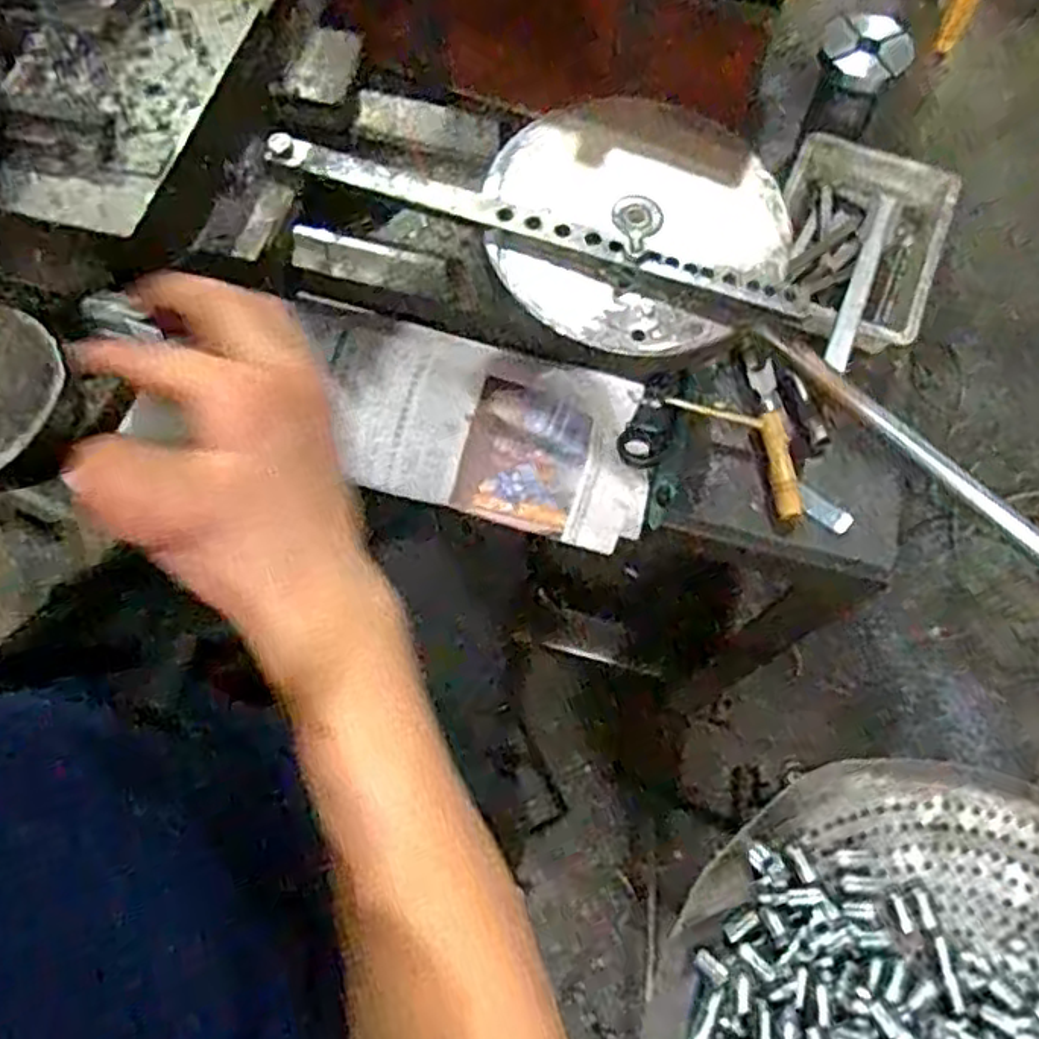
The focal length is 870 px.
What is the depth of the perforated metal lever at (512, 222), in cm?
51.5
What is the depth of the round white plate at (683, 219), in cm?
53.3
